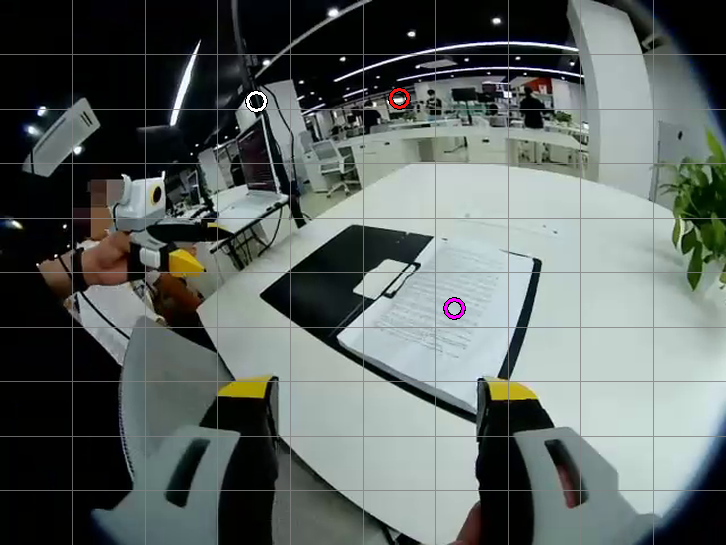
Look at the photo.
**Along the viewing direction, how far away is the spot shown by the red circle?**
4613 millimetres.

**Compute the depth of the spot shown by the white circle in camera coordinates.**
527 millimetres.

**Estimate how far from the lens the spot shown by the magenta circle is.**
327 millimetres.

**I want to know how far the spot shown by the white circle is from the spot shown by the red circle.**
5683 millimetres.

